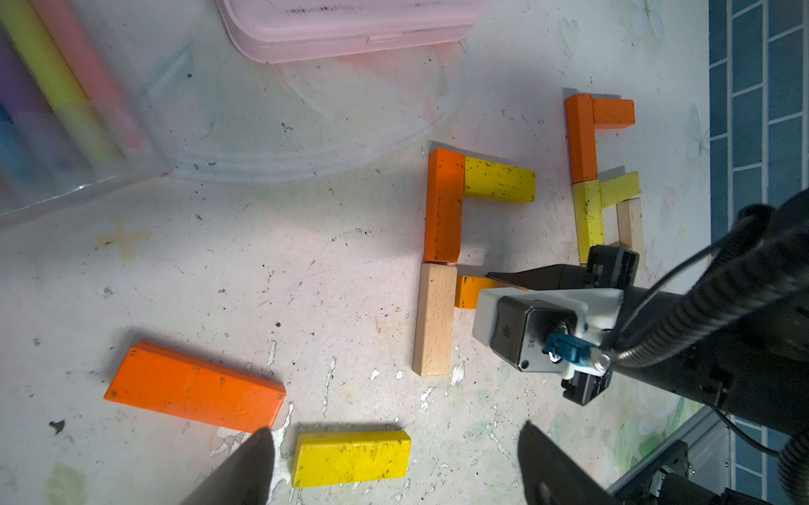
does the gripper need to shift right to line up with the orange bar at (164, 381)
No

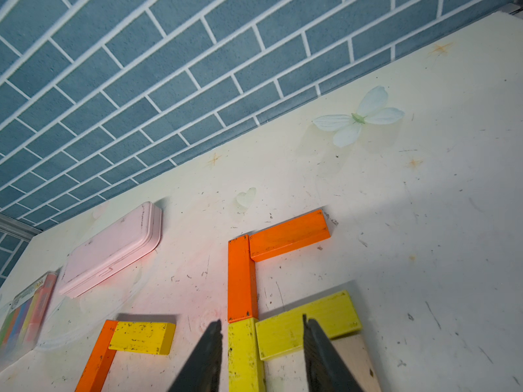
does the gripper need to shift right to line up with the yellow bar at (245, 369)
No

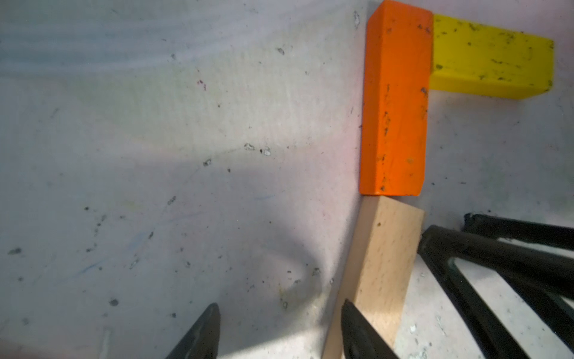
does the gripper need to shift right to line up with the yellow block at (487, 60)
Yes

